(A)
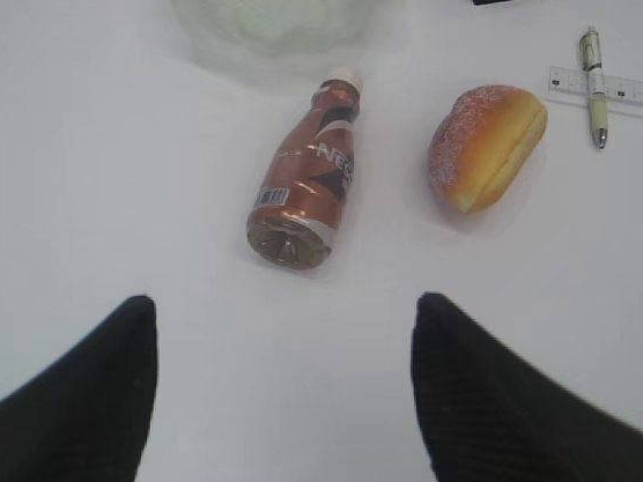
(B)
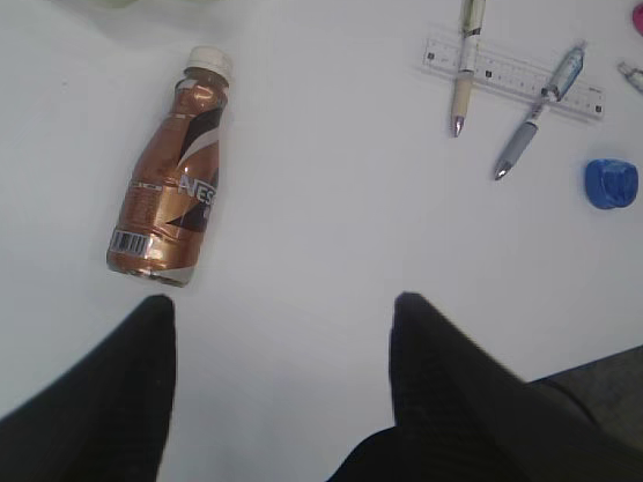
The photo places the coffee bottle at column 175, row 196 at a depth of 36.0 cm.
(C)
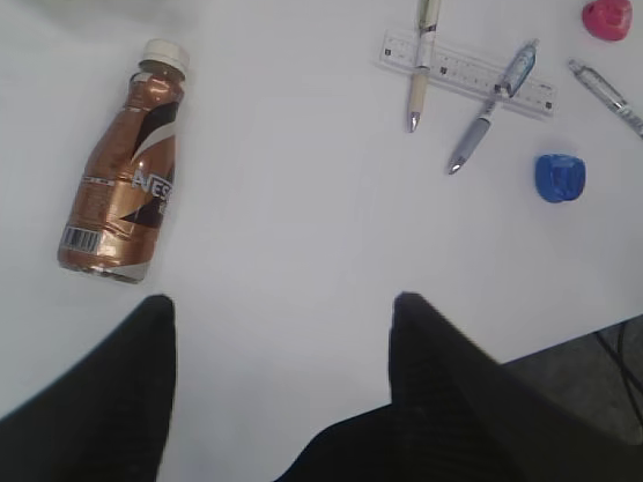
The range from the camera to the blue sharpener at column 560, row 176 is 46.9 cm.
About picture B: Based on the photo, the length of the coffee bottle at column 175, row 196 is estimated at 16.1 cm.
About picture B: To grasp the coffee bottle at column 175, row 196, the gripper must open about 5.3 cm.
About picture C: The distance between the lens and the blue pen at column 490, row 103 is 48.3 cm.
